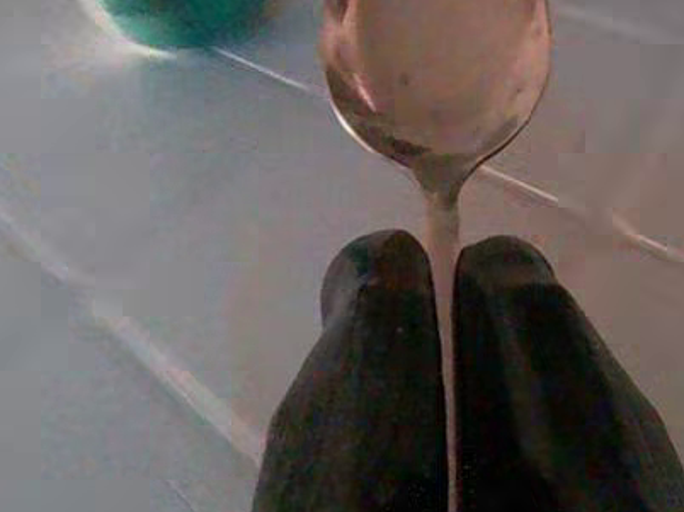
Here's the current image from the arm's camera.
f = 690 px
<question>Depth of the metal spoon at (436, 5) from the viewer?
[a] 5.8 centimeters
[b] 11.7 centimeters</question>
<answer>b</answer>
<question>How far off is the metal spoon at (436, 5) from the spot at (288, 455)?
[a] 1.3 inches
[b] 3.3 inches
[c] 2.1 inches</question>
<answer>b</answer>
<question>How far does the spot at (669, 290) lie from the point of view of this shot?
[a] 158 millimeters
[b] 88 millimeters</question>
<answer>a</answer>
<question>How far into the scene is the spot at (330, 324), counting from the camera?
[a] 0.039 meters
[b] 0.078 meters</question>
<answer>b</answer>
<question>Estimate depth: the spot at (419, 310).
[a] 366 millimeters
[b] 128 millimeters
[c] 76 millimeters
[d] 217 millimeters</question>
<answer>c</answer>
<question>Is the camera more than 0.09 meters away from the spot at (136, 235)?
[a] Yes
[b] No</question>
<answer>a</answer>
